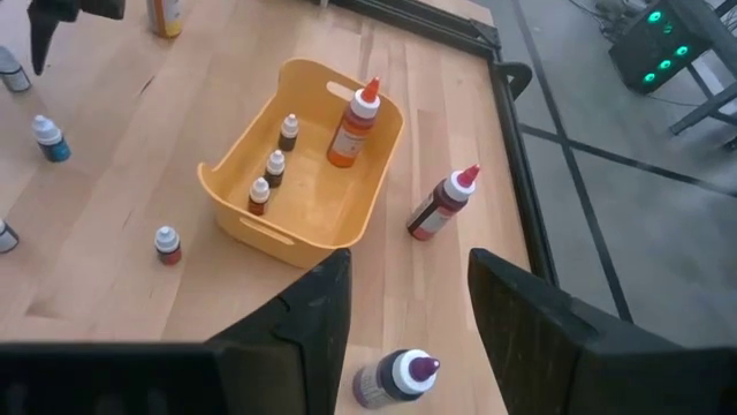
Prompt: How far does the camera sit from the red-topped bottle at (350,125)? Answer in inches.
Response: 15.3 inches.

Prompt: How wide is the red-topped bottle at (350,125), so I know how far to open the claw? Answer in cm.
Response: 3.2 centimetres.

